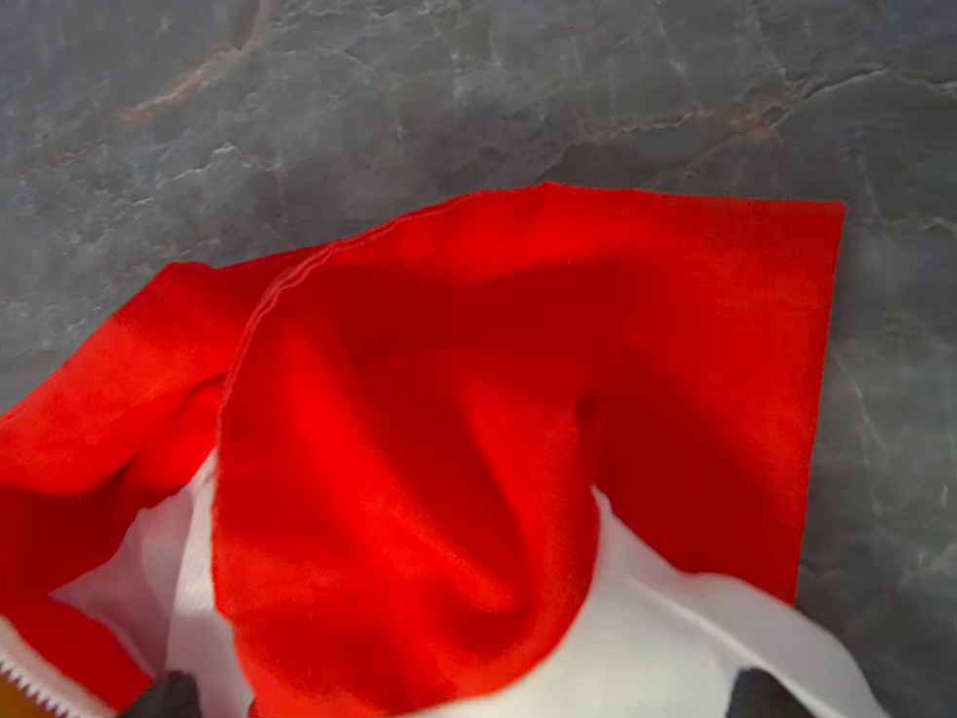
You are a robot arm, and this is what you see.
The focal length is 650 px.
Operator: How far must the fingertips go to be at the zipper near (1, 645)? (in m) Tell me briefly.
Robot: Something like 0.162 m.
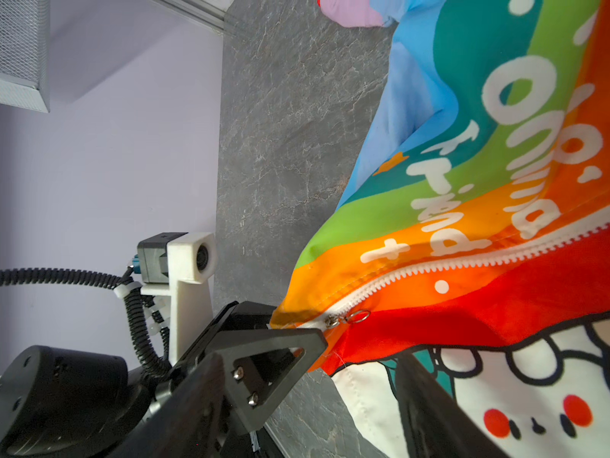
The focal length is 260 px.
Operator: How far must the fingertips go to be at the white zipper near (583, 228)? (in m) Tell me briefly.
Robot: Something like 0.143 m.
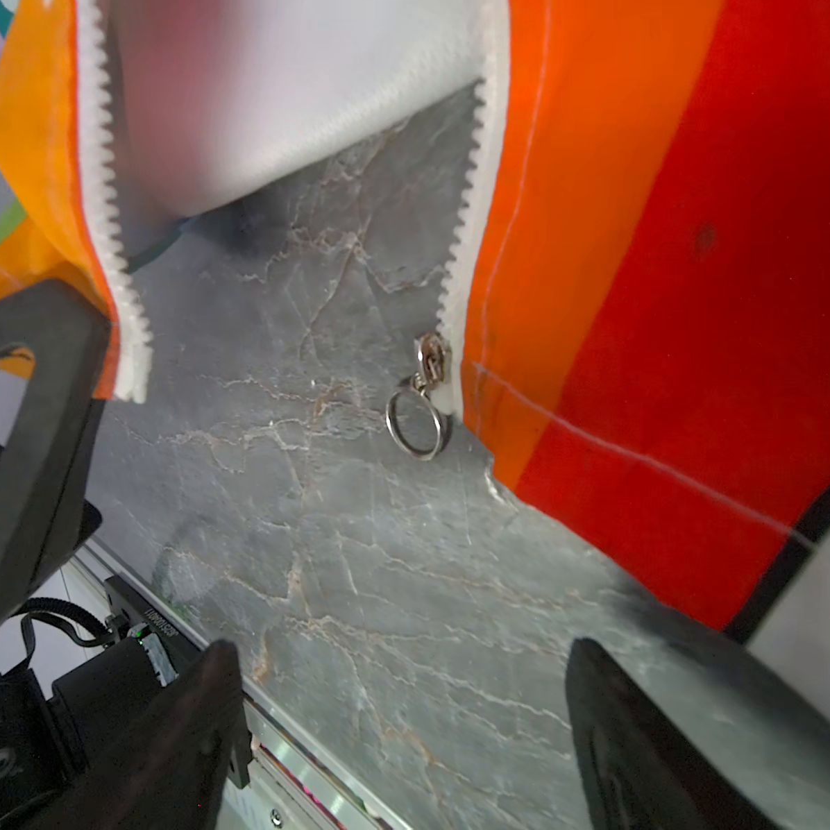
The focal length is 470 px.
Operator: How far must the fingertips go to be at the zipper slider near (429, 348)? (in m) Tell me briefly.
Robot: Something like 0.064 m.
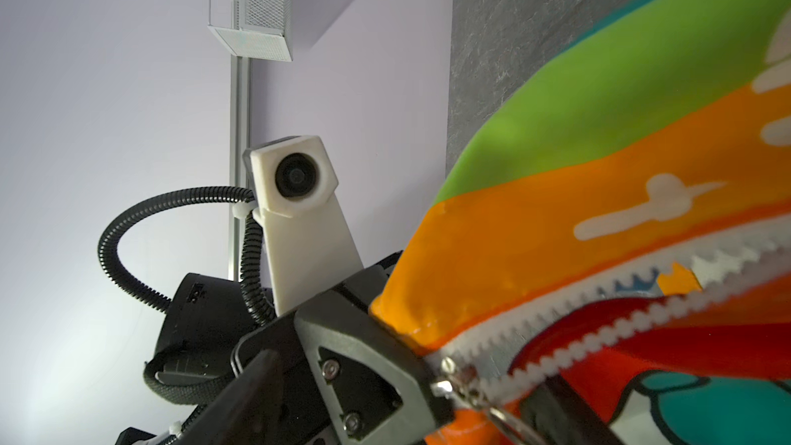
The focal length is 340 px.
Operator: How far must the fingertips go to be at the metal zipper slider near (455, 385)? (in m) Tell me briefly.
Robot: Something like 0.017 m.
